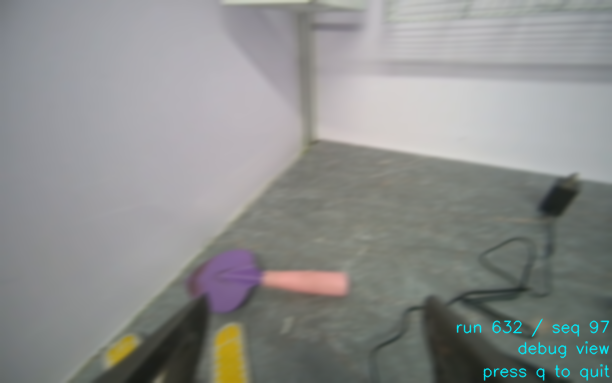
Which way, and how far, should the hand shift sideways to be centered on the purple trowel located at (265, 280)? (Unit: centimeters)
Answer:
left by 5
